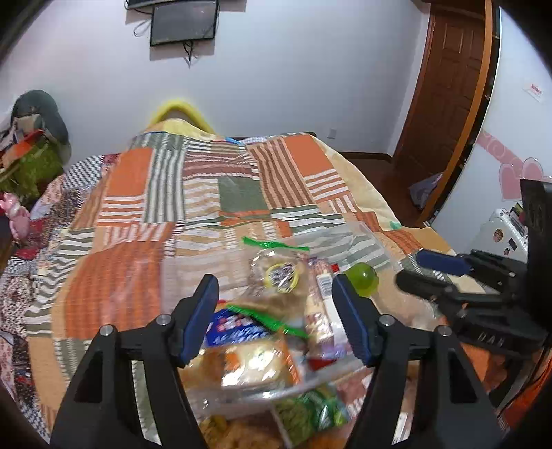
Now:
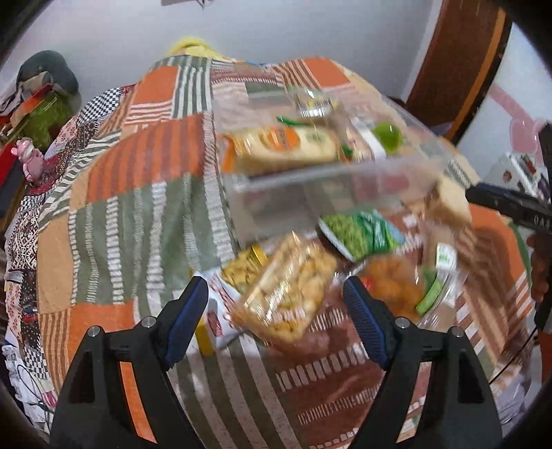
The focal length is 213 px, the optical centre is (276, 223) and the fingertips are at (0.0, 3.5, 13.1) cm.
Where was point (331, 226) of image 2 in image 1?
[280, 413]
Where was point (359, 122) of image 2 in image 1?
[326, 277]
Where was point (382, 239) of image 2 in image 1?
[327, 421]
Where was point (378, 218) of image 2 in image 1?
[329, 398]
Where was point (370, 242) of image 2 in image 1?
[314, 424]
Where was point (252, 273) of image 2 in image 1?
[213, 438]
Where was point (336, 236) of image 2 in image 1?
[282, 423]
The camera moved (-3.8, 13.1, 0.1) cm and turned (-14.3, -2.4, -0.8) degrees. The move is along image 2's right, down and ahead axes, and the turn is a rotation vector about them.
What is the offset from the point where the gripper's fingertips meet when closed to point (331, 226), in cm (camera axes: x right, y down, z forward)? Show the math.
Same point in image 1: (280, 413)
Lens distortion: too large to triangulate
Depth ≈ 17.2 cm
Right of the camera = (x - centre x) × depth / focal length = (331 - 276) × 17.2 / 213 = 4.4 cm
Down from the camera = (y - centre y) × depth / focal length = (226 - 223) × 17.2 / 213 = 0.2 cm
From the fingertips = (right, down, depth) - fingertips = (4.4, 0.2, 17.2) - (0.0, 3.5, 13.1) = (4.4, -3.3, 4.1) cm
Would the fingertips close on that exact spot? no
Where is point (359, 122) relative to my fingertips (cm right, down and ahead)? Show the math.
Same point in image 1: (326, 277)
Lens distortion: too large to triangulate
Depth ≈ 22.9 cm
Right of the camera ≈ 10.3 cm
Down from the camera ≈ -12.6 cm
From the fingertips = (right, down, depth) - fingertips = (10.3, -12.6, 22.9) - (0.0, 3.5, 13.1) = (10.3, -16.1, 9.8) cm
Would the fingertips close on that exact spot? no
